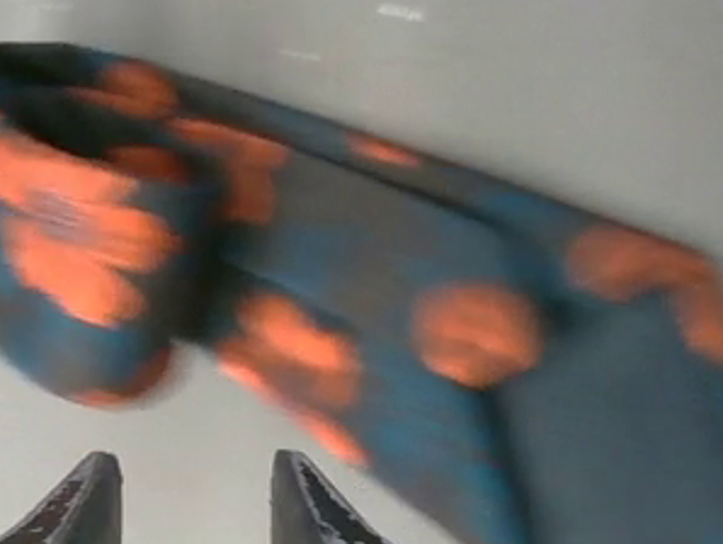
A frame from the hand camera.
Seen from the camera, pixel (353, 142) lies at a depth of 22.5 centimeters.
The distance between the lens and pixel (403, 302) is 21.1 centimeters.
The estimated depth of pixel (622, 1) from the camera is 18.9 centimeters.
